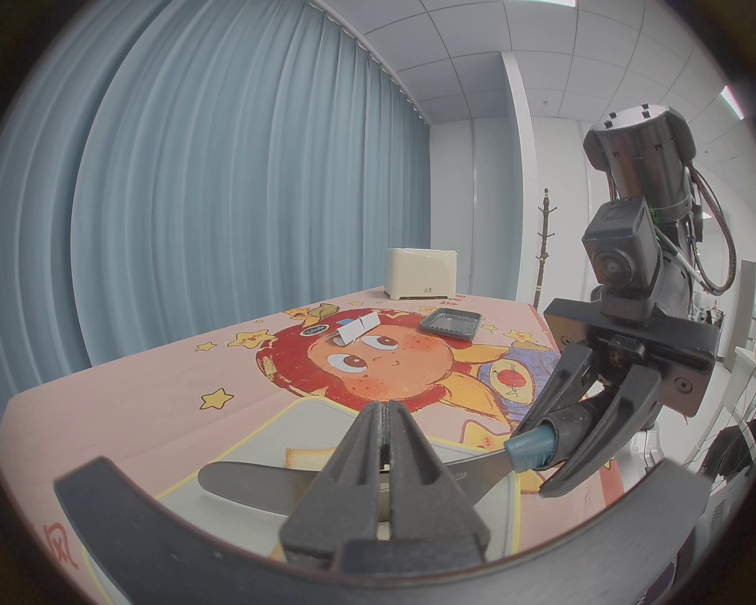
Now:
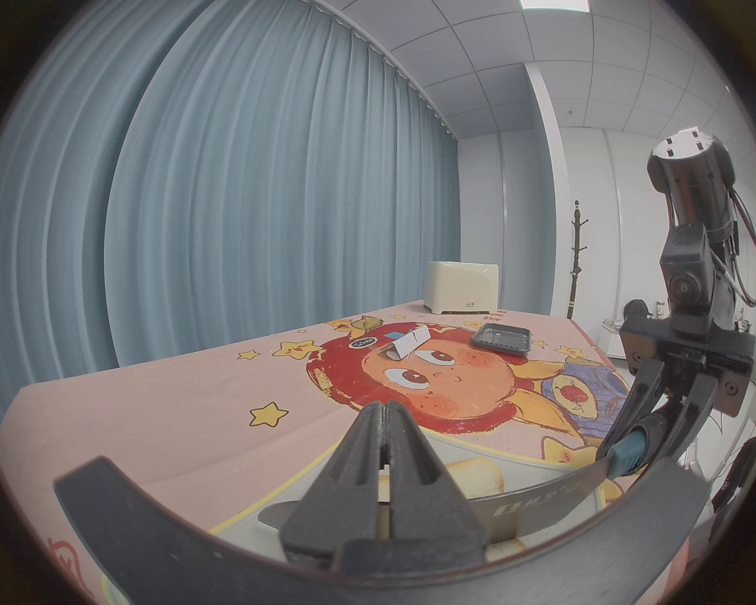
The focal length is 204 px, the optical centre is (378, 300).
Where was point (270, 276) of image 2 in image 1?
[233, 267]
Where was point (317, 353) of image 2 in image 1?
[268, 342]
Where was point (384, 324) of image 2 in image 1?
[340, 311]
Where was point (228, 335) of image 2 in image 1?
[195, 329]
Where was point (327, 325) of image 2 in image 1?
[284, 314]
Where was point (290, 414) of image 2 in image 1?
[235, 398]
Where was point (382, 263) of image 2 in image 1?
[348, 249]
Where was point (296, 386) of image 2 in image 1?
[244, 373]
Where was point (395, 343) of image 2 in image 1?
[339, 329]
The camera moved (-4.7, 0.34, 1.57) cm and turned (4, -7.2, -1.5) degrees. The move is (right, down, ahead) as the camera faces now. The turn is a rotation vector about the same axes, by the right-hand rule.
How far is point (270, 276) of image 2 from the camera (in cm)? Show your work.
Same point in image 1: (233, 267)
Lens distortion: too large to triangulate
Depth ≈ 80.4 cm
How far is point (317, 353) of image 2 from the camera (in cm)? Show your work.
Same point in image 1: (268, 342)
Lens distortion: too large to triangulate
Depth ≈ 30.7 cm
